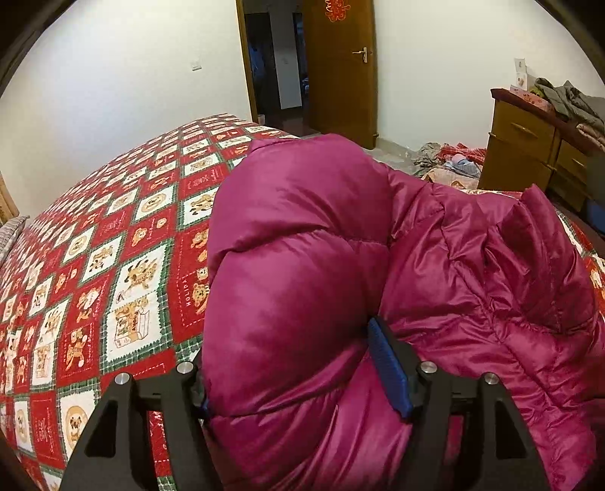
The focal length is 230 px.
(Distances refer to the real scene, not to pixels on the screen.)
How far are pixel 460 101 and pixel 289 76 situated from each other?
10.666 feet

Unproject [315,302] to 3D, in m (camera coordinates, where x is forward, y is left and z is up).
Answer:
(0.086, -0.004, -0.016)

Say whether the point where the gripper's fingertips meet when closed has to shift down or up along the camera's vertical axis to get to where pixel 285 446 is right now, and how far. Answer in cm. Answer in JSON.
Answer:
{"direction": "down", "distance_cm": 3.5}

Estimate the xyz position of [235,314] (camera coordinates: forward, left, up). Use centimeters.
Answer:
(8.0, 2.5, -2.0)

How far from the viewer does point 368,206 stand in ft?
0.372

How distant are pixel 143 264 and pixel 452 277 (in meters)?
0.293

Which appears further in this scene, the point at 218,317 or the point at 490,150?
the point at 490,150

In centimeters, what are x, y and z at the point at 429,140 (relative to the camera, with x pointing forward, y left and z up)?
(143.7, -96.9, 92.5)

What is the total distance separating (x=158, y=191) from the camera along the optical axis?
0.364 m

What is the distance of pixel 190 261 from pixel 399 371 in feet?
0.710

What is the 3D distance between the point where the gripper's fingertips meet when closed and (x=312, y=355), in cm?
4.6

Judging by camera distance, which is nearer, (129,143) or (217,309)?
(217,309)

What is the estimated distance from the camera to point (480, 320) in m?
0.100

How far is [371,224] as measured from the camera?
0.370 feet

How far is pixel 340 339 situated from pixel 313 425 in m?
0.039

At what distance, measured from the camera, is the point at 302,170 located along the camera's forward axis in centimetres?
10.0

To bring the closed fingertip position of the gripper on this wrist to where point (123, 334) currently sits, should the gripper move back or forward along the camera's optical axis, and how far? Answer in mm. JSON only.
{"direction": "forward", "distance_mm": 33}

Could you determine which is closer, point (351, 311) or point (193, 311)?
point (351, 311)

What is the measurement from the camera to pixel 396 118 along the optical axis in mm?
1611

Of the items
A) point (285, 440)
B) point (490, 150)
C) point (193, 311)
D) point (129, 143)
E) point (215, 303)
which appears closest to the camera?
point (285, 440)

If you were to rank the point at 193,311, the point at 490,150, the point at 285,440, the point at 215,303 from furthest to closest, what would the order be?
the point at 490,150 → the point at 193,311 → the point at 215,303 → the point at 285,440

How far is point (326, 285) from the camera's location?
8.9cm

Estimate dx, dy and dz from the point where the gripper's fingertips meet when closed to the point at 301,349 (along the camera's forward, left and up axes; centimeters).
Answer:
(-4.8, 0.1, 0.1)

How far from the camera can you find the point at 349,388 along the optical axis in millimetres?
87

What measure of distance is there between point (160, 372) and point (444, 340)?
19.3cm

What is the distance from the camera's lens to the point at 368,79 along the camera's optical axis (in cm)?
150.5

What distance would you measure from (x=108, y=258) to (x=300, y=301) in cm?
32.3
